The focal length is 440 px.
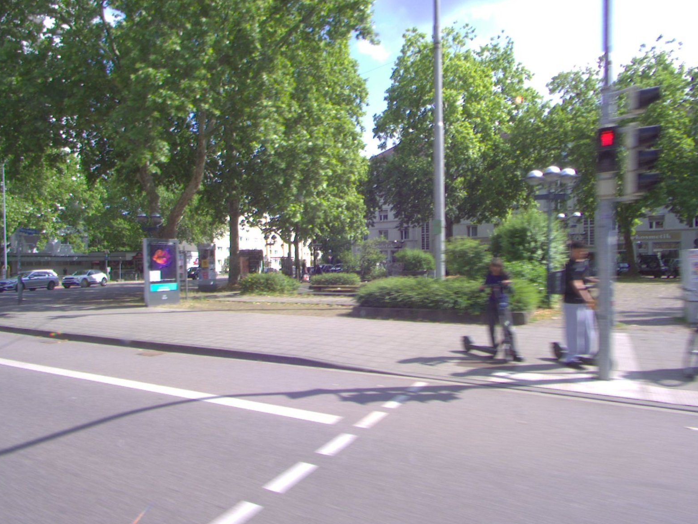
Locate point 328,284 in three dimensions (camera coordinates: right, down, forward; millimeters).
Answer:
(-1232, 1294, 26522)

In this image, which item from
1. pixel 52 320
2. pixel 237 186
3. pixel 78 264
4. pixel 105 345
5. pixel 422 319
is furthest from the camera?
pixel 78 264

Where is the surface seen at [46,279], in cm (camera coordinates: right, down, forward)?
(-2324, 134, 3380)

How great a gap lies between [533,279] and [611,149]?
25.3 feet

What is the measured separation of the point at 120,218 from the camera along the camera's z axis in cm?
5930

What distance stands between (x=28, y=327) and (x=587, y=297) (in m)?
13.2

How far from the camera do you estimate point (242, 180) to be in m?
31.9

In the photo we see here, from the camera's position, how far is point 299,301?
17.0m

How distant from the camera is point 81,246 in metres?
58.8

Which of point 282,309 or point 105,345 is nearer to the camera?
point 105,345

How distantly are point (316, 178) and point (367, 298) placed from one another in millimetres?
9573

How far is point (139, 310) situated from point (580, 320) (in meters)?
13.5

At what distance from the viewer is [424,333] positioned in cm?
945

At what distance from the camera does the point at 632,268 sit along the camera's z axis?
37808 mm

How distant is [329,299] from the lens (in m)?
17.9

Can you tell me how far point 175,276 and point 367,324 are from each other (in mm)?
9287

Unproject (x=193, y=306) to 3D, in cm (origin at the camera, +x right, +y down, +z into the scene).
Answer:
(-551, 151, 1561)

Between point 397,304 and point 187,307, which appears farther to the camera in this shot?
point 187,307

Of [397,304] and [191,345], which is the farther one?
[397,304]

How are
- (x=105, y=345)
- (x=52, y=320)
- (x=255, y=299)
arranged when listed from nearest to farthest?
(x=105, y=345), (x=52, y=320), (x=255, y=299)

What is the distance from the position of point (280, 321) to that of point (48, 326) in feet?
20.6

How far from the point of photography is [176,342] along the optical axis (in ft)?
29.8

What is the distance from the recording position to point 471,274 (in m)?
11.8
